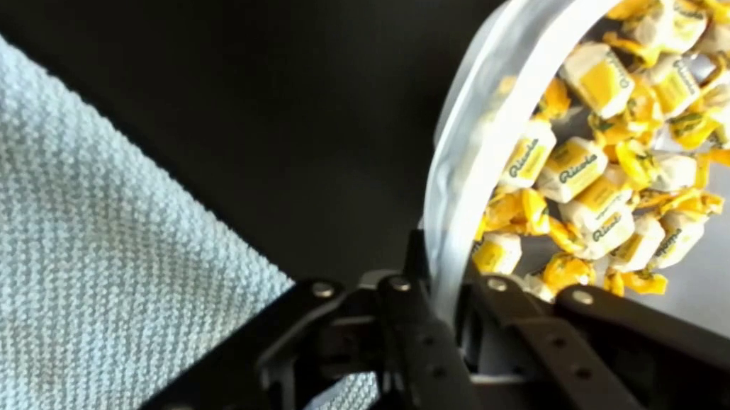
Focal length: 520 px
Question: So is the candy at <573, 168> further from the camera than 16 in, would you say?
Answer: No

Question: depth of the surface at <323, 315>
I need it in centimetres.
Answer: Somewhere near 11.4 cm.

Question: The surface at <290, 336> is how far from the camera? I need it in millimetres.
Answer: Estimated at 106 mm.

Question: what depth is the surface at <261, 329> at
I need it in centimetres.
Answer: Looks like 10.8 cm.

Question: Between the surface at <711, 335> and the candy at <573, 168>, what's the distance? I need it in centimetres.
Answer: That's roughly 8.1 cm.

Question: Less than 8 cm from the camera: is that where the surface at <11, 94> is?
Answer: No

